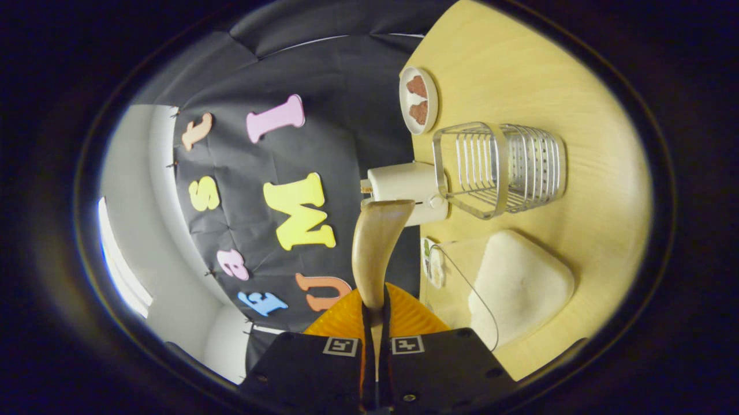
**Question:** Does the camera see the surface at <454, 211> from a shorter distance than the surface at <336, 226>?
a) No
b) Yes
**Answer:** b

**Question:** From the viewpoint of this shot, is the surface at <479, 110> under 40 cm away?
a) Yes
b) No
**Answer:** a

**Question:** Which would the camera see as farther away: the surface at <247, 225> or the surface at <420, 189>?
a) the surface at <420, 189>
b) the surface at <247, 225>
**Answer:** b

